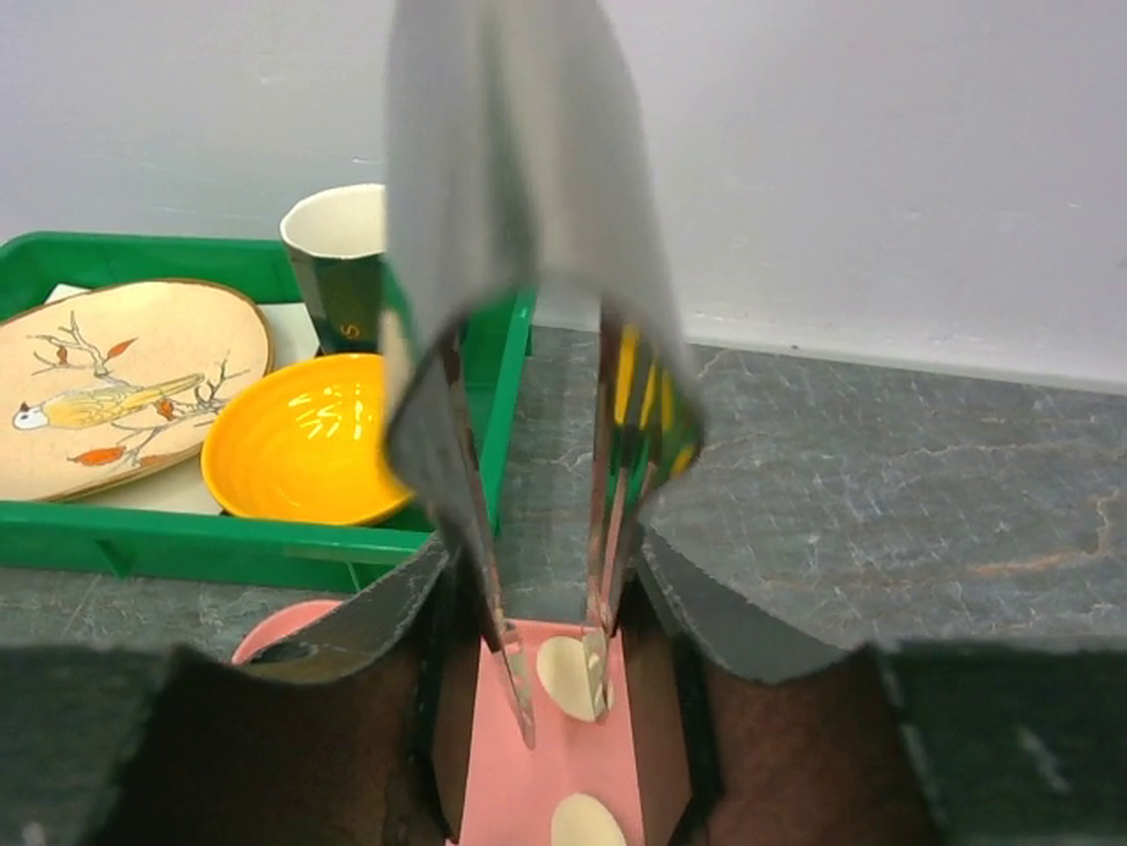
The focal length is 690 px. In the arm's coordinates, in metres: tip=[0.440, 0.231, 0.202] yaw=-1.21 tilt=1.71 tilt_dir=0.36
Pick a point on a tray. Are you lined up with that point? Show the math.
Tray: pixel (511, 794)
Where the gripper would land if lowered straight down: (553, 811)
Offset right in the image ≈ -0.016 m
Offset up in the image ≈ 0.010 m
Image right, in the arm's axes = (cos(yaw), sin(yaw)) = (cos(-1.21), sin(-1.21)) = (0.353, -0.936)
Image up, in the arm's axes = (-sin(yaw), cos(yaw)) = (0.936, 0.353)
Move = offset right × image right + offset up × image up = -0.016 × (0.353, -0.936) + 0.010 × (0.936, 0.353) = (0.004, 0.019) m
New position = tip + move = (0.440, 0.231) + (0.004, 0.019) = (0.444, 0.250) m
Distance to move = √(0.004² + 0.019²) = 0.019 m
Lined up (within 0.02 m)? 0.019 < 0.02, so yes
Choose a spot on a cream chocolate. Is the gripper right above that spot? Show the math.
Cream chocolate: pixel (567, 677)
Where the gripper would land if lowered straight down: (553, 811)
Offset right in the image ≈ 0.007 m
Offset up in the image ≈ 0.058 m
Image right, in the arm's axes = (cos(yaw), sin(yaw)) = (cos(-1.21), sin(-1.21)) = (0.353, -0.936)
Image up, in the arm's axes = (-sin(yaw), cos(yaw)) = (0.936, 0.353)
Move = offset right × image right + offset up × image up = 0.007 × (0.353, -0.936) + 0.058 × (0.936, 0.353) = (0.057, 0.014) m
New position = tip + move = (0.440, 0.231) + (0.057, 0.014) = (0.497, 0.245) m
Distance to move = √(0.057² + 0.014²) = 0.059 m
Lined up (within 0.02 m)? 0.059 ≥ 0.02, so no
